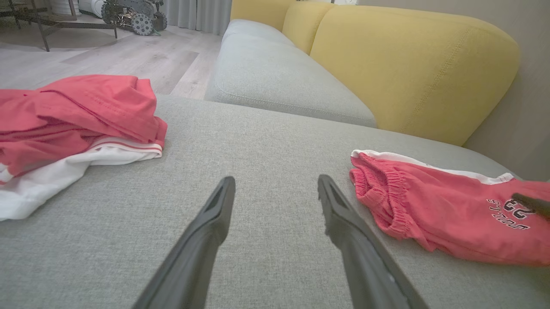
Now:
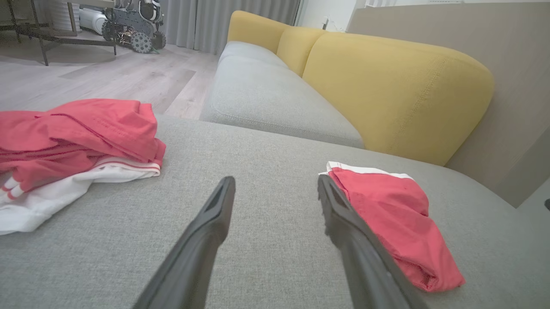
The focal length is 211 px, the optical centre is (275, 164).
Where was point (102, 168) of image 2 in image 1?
[98, 149]
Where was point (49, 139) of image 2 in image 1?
[37, 117]
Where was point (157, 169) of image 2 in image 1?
[159, 150]
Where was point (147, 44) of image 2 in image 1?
[148, 26]
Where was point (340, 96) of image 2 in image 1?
[351, 74]
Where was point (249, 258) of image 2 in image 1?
[261, 245]
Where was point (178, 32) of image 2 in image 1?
[179, 12]
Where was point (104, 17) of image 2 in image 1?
[103, 0]
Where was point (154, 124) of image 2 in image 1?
[152, 100]
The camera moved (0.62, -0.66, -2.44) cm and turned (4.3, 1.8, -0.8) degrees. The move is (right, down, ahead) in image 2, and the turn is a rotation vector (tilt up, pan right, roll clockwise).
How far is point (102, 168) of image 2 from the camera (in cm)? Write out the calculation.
Same point in image 1: (98, 149)
Lens distortion: small
With the camera's turn undone = (98, 149) rotated by (-4.3, -1.8, 0.8) degrees = (87, 162)
Shift in x = 87 - 102 = -15 px
Pixels from centre = 87 - 275 = -188 px
Depth = (focal length × move right - pixels from centre × move ahead) / shift = (211 × 0.62 - (-188) × (-2.44)) / (-15) = (130.82 - 458.72) / (-15) = -327.9 / (-15) = 21.9 cm
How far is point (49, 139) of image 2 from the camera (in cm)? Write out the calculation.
Same point in image 1: (37, 117)
Lens distortion: too large to triangulate
Depth ≈ 19.3 cm
